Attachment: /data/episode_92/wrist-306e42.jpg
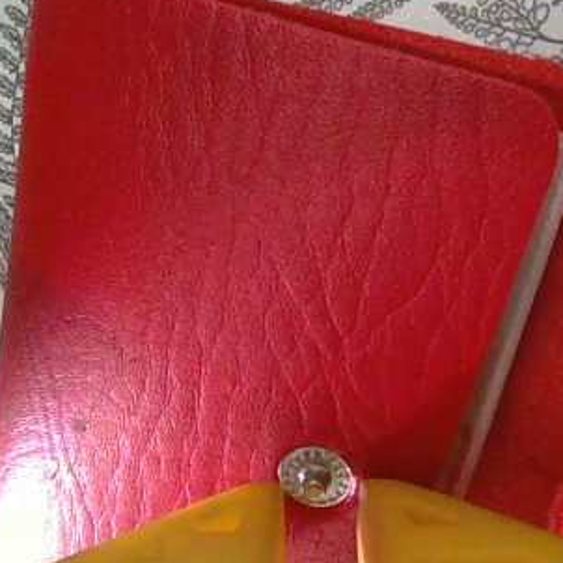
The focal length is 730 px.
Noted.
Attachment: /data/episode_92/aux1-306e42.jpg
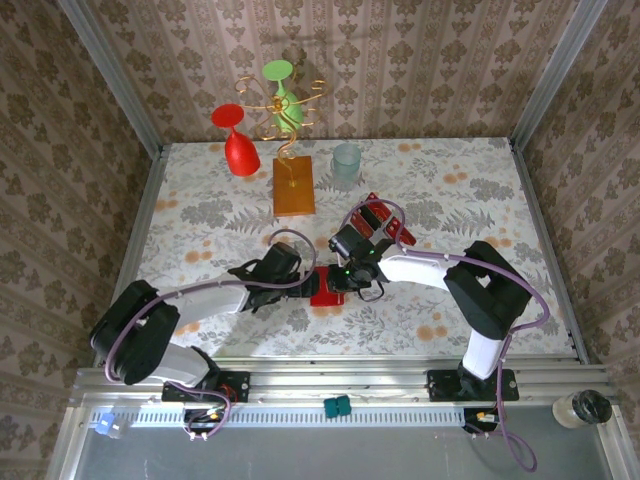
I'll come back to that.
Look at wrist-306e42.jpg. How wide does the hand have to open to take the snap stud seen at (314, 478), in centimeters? 1.0
